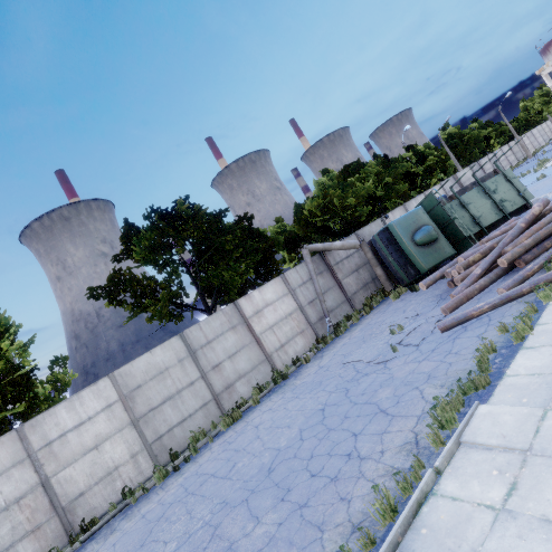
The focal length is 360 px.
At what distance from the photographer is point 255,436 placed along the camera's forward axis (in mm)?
10963

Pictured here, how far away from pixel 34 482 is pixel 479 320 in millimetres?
13769

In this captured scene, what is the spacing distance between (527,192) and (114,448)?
73.9 ft

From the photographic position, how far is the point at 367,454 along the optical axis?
7220mm

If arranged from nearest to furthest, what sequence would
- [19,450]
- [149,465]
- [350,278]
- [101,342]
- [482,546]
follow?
[482,546], [19,450], [149,465], [350,278], [101,342]

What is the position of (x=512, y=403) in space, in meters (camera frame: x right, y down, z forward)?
(3.94, 2.13, 6.41)

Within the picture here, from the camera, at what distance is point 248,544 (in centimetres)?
655

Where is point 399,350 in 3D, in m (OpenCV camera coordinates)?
(3.70, 2.22, 11.25)

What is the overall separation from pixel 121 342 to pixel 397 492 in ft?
269

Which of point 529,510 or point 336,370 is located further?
point 336,370

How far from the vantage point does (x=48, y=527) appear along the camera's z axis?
10.6 metres

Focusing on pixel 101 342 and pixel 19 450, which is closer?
pixel 19 450

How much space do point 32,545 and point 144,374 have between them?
5.38 meters

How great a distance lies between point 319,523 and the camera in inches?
242

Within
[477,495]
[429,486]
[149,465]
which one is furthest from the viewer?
[149,465]

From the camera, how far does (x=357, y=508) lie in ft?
19.7

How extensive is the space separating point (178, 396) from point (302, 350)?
6022 millimetres

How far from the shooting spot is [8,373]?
12.8 m

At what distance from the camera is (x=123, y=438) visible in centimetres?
1220

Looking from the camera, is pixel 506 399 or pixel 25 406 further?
pixel 25 406

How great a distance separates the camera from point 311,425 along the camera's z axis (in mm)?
9685

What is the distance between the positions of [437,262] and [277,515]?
13211 millimetres

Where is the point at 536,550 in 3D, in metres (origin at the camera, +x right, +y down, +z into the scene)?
(2.68, 2.82, 4.06)
